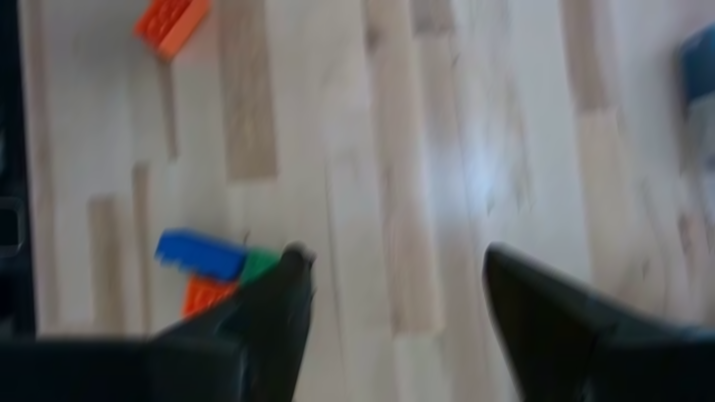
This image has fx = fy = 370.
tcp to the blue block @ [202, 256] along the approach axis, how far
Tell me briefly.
The blue block @ [202, 256]: 162 mm.
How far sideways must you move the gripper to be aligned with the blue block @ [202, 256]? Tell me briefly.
Around 141 mm to the left.
